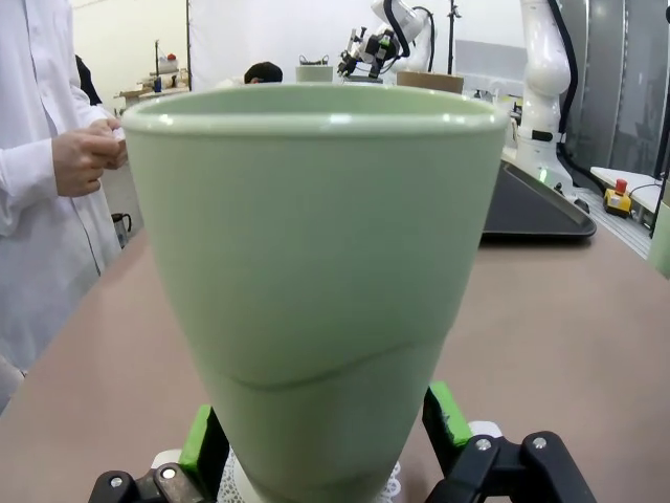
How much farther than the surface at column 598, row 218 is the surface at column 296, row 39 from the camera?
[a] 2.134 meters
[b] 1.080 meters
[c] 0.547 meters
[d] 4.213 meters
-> [a] 2.134 meters
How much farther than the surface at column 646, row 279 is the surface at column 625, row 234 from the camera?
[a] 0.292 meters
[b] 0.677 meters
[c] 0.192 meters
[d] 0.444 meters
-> [d] 0.444 meters
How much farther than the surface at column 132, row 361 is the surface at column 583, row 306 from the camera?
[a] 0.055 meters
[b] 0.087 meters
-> [a] 0.055 meters
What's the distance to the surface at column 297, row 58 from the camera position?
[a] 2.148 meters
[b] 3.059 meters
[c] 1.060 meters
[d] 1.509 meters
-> [b] 3.059 meters
